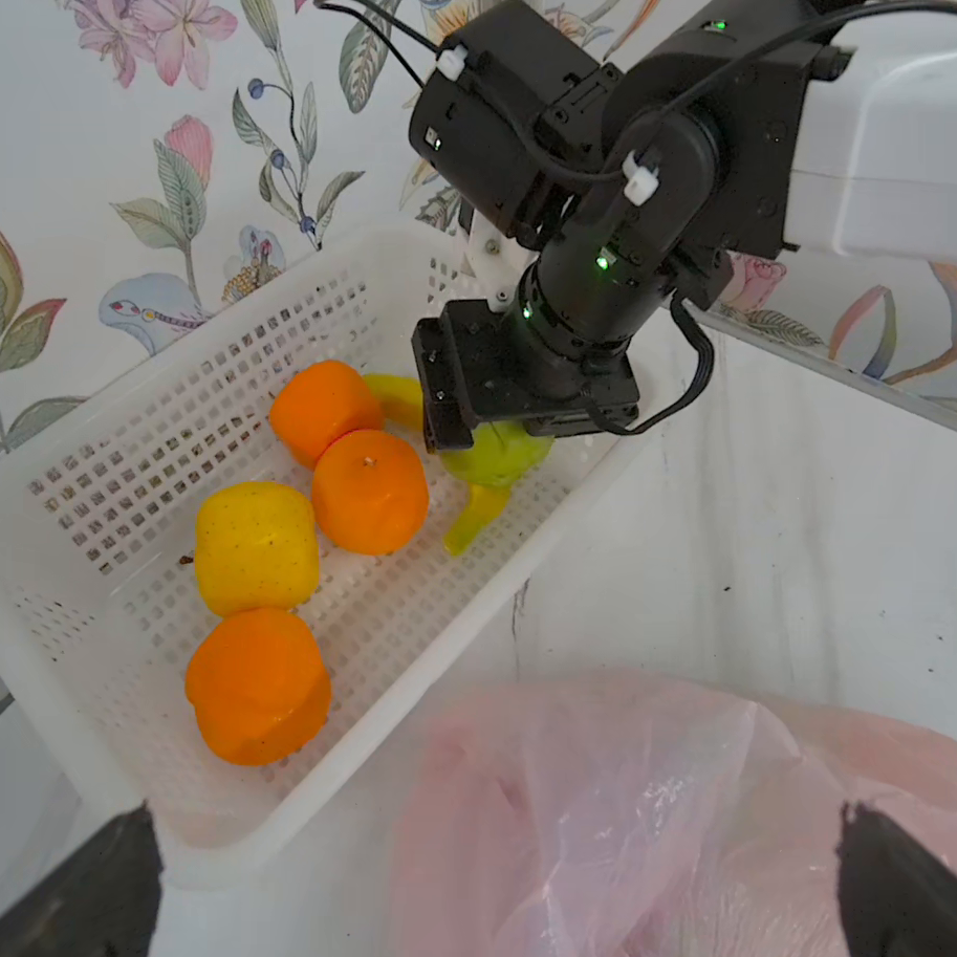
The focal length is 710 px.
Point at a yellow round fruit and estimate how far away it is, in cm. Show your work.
Position in the image: (255, 547)
Edge pixels: (249, 481), (261, 607)
Span in pixels = sqrt((261 - 249)^2 + (607 - 481)^2) = 127 px
True span: about 7.0 cm
Depth = focal length * true span / span in pixels = 710 * 7.0 / 127 = 39.1 cm
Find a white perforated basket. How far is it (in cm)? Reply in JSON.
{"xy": [155, 432], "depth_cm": 44.0}
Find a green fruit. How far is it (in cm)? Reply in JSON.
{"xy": [501, 463], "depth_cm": 41.7}
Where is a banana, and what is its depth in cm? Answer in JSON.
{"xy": [475, 521], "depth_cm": 45.1}
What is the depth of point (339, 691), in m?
0.41
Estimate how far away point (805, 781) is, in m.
0.25
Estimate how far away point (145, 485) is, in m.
0.45
